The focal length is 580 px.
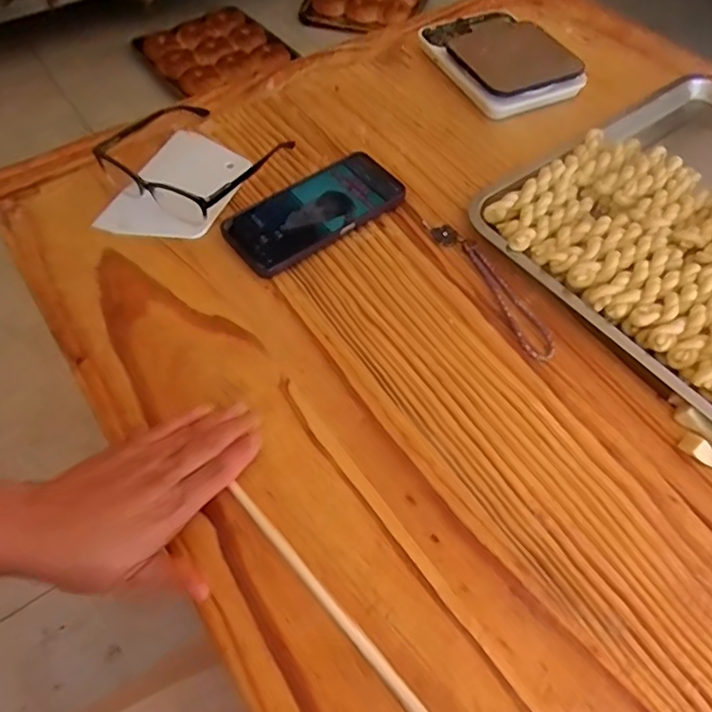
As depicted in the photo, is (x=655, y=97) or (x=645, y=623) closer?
(x=645, y=623)

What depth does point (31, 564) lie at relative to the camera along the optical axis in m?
0.33

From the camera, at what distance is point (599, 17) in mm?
703

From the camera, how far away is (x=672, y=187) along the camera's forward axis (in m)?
0.51

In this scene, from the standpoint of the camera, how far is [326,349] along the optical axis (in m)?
0.45

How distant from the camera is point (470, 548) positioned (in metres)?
0.38

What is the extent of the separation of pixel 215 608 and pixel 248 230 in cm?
30.4

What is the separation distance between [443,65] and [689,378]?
1.355ft

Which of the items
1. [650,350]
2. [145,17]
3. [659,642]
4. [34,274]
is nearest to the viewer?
[659,642]

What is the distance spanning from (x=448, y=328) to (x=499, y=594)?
0.646ft

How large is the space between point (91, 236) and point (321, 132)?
246 mm

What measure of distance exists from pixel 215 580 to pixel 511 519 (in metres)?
0.19

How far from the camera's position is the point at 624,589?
361 millimetres

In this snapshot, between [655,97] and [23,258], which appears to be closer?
[23,258]

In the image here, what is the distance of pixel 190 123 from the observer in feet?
2.00

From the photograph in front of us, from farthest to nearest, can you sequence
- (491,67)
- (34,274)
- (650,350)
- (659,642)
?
(491,67) > (34,274) > (650,350) > (659,642)

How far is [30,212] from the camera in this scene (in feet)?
1.80

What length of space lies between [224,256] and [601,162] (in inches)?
13.92

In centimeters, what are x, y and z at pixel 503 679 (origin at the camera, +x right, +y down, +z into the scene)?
(8.6, 18.7, 33.7)

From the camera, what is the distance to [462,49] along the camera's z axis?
60.9 cm

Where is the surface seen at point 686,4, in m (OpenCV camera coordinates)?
(1.024, -1.091, 1.765)

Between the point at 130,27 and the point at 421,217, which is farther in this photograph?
the point at 130,27

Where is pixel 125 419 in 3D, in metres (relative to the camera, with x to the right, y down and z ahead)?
(-0.170, 0.047, 0.432)
